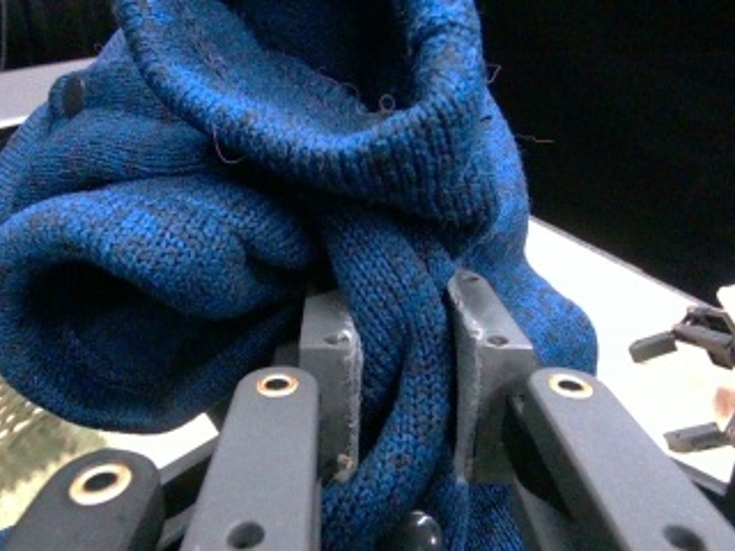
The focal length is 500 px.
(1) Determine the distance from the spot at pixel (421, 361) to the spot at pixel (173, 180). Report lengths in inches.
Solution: roughly 2 inches
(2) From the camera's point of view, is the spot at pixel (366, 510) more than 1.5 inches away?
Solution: yep
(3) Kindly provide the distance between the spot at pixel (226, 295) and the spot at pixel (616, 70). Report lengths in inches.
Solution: roughly 49 inches
